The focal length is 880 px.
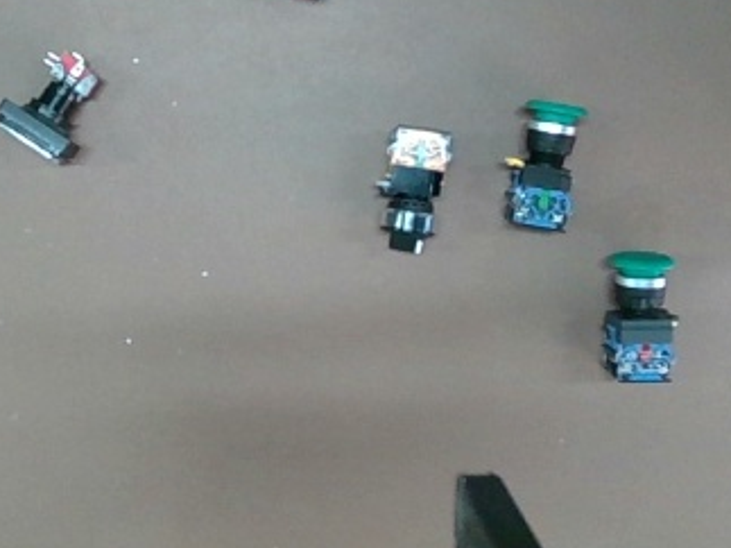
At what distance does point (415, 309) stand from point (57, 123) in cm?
25.8

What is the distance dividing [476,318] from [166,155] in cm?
22.6

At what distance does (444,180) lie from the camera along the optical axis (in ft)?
1.865

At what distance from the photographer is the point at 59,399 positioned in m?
0.573

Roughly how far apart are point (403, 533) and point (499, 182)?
0.783 feet

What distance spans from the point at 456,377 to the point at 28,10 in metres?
0.366

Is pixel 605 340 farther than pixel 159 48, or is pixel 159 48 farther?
pixel 605 340

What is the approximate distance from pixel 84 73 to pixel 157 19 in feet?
0.193

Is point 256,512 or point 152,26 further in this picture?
point 256,512

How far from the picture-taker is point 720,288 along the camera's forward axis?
0.591 m

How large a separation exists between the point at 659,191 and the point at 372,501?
0.273 m

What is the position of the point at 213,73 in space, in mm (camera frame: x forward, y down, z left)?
(549, -129, 97)

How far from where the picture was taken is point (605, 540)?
2.003 ft

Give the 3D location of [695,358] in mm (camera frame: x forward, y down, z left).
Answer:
(597, 53, -210)

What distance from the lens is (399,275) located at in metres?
0.576

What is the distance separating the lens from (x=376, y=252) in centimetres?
57.3

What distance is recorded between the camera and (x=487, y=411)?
1.945ft

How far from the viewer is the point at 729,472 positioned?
0.609 meters

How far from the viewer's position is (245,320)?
0.573 m

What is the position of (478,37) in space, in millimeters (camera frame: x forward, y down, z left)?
(557, -151, -71)

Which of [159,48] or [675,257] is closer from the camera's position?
[159,48]
